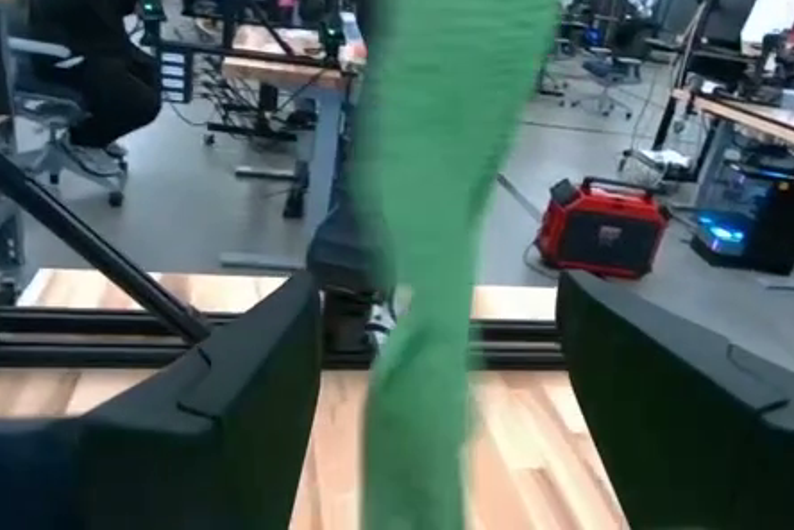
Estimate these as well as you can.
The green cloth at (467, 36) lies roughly 1.9in from the fingertips.
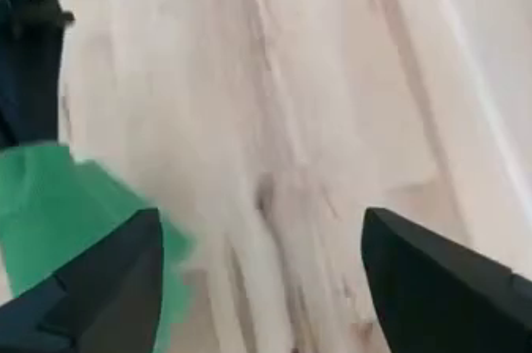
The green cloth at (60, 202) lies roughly 6.0in from the fingertips.
